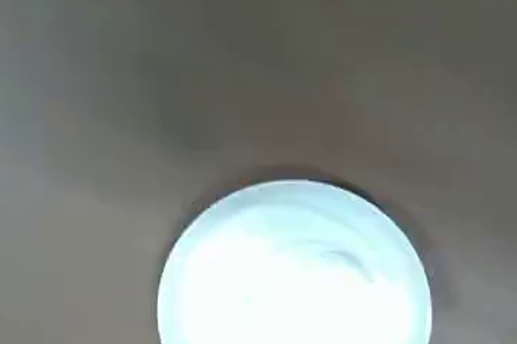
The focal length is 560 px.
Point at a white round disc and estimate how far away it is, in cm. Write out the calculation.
Pixel: (296, 308)
Edge pixels: (158, 312), (430, 312)
Span in the image = 430 - 158 = 272 px
Physical span ≈ 18.5 cm
Distance = focal length * physical span / span in the image = 560 * 18.5 / 272 = 38.1 cm
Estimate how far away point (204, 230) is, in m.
0.374
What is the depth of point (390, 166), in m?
0.378
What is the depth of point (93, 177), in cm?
38.0
